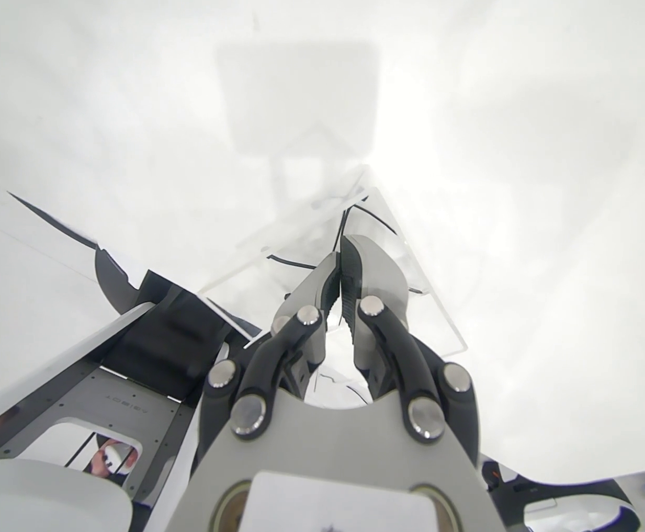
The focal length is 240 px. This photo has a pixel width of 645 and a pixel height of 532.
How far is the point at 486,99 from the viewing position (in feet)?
0.29

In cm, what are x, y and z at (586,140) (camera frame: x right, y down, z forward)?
(11.5, -5.5, 9.0)

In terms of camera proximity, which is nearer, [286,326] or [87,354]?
[286,326]

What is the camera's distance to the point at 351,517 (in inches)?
1.74

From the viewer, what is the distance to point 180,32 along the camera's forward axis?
0.299 feet

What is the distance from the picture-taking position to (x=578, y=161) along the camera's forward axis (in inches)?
3.72

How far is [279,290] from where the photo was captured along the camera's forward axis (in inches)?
6.34

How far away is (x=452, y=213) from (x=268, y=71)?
10.8 centimetres

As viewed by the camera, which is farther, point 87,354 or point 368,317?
point 87,354

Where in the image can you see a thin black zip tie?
(373, 215)

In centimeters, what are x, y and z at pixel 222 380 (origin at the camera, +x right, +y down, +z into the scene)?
(-2.9, 3.3, 7.3)

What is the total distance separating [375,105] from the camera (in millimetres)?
95

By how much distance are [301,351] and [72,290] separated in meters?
1.59

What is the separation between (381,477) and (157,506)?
1.236 feet

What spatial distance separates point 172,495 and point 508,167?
45.9 centimetres

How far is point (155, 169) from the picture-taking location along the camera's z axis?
0.408ft

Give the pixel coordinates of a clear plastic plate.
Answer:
[428, 316]

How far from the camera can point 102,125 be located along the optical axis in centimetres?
11.6
